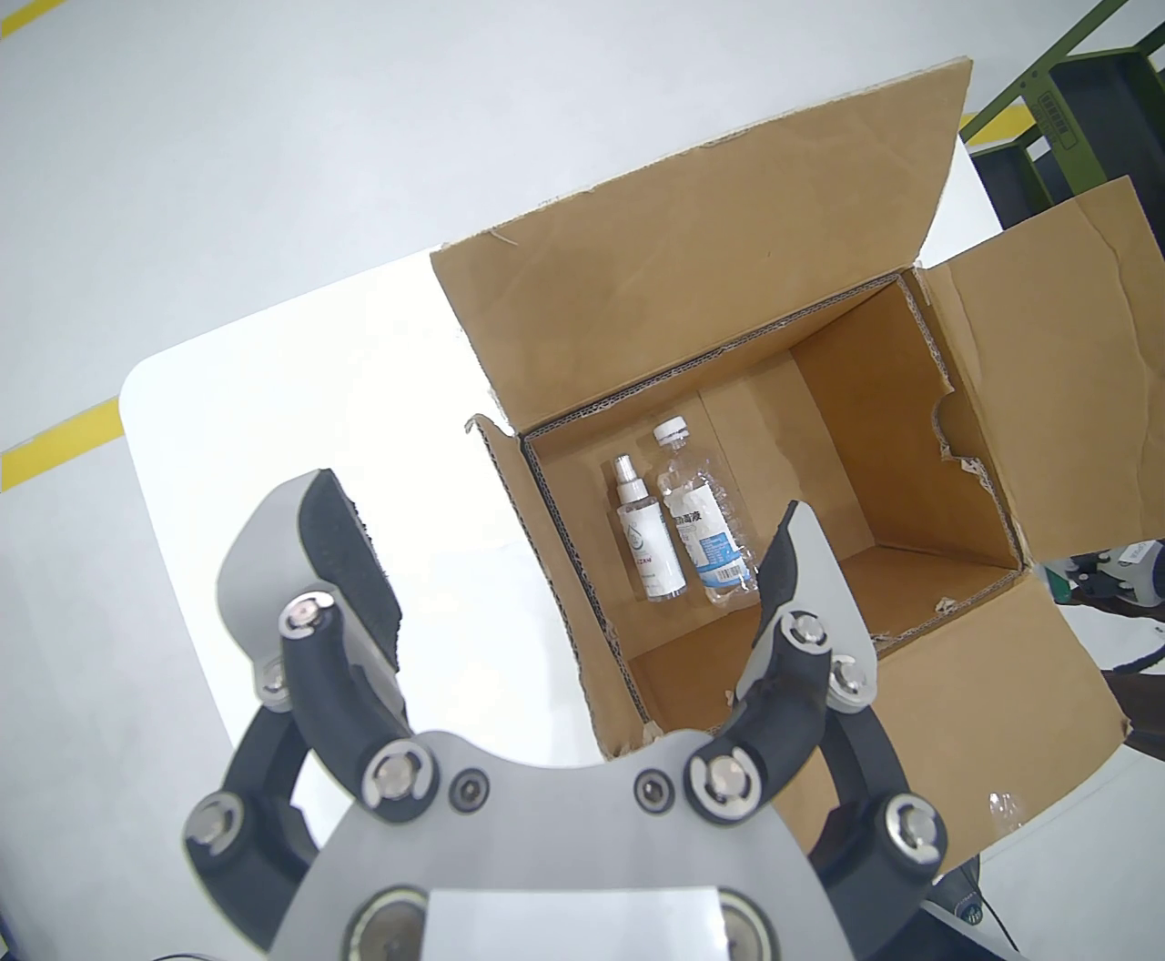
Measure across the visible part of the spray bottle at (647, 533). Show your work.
Real size ≈ 13.9 cm
Edges: (620, 455), (669, 597)
Apparent size = √((669 - 620)² + (597 - 455)²) = 150 px
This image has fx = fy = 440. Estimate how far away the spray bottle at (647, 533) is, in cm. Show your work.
Distance = focal length × real size / apparent size = 440 × 13.9 / 150 = 40.8 cm
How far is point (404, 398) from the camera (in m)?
0.44
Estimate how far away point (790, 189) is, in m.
0.22
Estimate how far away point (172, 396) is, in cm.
42.7
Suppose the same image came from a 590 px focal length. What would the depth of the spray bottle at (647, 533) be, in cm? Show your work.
Distance = focal length × real size / apparent size = 590 × 13.9 / 150 = 54.7 cm
